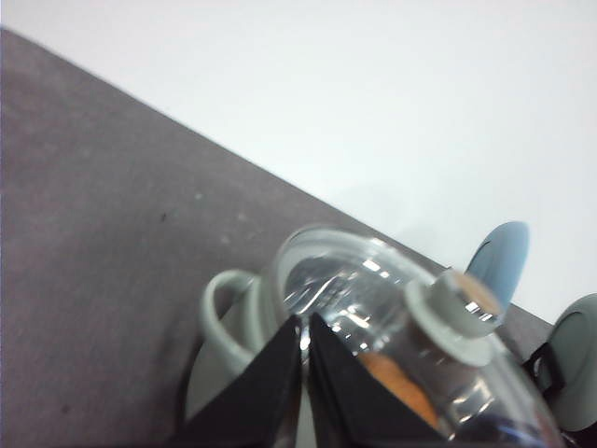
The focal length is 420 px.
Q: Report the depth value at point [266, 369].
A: about 9.2 centimeters
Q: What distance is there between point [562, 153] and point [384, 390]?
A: about 87.6 centimeters
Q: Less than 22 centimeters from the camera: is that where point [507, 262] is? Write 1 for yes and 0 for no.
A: 0
